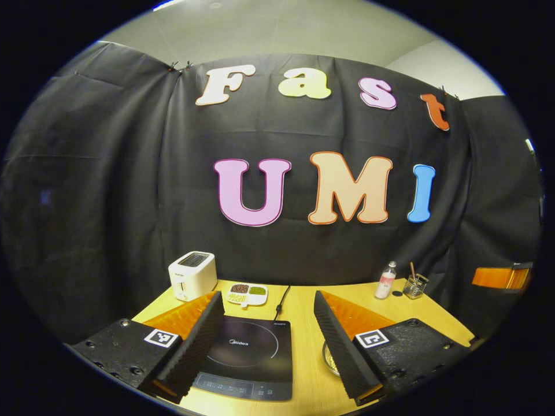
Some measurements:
Depth estimate for the point at [307, 207], please. Report lengths in inches. Leave out the unit.
=> 27.0
Where along the depth axis is the point at [306, 241], counting from the camera (inches)? Leave out the unit.
=> 28.0
Please estimate how far the point at [186, 173] lies from the point at [306, 241]. Report lengths in inches. Leave out the unit.
=> 23.6
how far away is the point at [230, 223] from the camera in this shot
Report lengths in inches. Leave out the unit.
=> 28.5
Tell me how far into the scene the point at [252, 256] sits, measured from the camera. Report lengths in inches. Leave out the unit.
=> 29.0
What's the distance from my viewpoint to the point at [186, 173] (inches)? Leave out the unit.
=> 27.8
Camera-to-point at [248, 234] range (inches)? Leave out the unit.
=> 28.5
please estimate depth for the point at [365, 275]
Report lengths in inches. Leave out the unit.
=> 28.2
